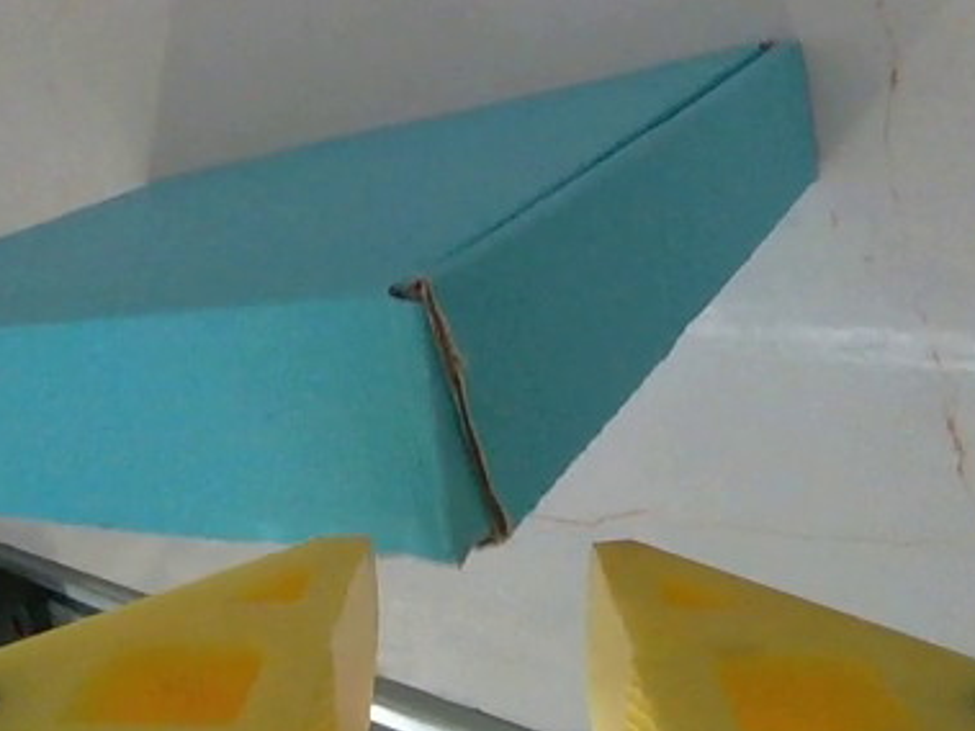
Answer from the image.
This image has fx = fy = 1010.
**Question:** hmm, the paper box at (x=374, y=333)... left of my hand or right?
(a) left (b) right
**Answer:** (a)

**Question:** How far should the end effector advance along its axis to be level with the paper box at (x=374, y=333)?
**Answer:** 1.6 cm

